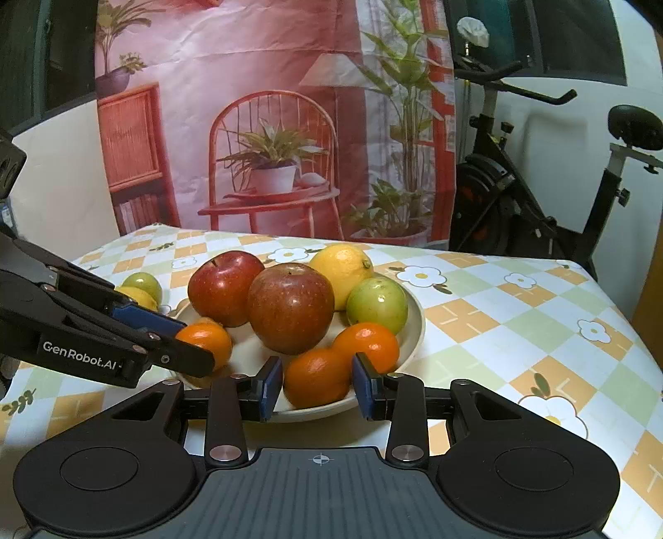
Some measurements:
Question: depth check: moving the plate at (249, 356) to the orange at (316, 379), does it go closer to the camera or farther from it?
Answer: Closer

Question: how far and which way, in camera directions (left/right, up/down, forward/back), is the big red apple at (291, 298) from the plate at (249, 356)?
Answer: Right by 3.4 cm, up by 4.4 cm and back by 3.4 cm

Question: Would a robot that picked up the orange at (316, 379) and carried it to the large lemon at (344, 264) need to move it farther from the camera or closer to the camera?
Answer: Farther

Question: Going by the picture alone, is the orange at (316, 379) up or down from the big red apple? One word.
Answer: Down

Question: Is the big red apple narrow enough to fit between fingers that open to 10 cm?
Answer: Yes

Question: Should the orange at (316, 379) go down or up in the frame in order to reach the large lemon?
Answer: Up

